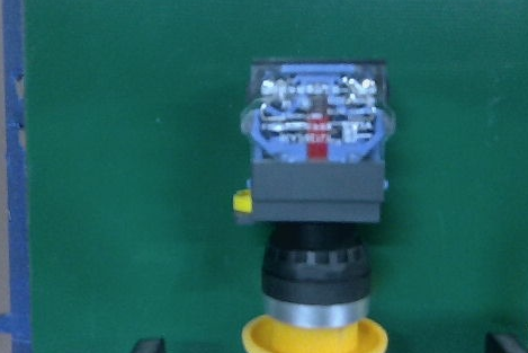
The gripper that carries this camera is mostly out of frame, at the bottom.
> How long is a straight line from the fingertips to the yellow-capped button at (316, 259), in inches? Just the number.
1.9
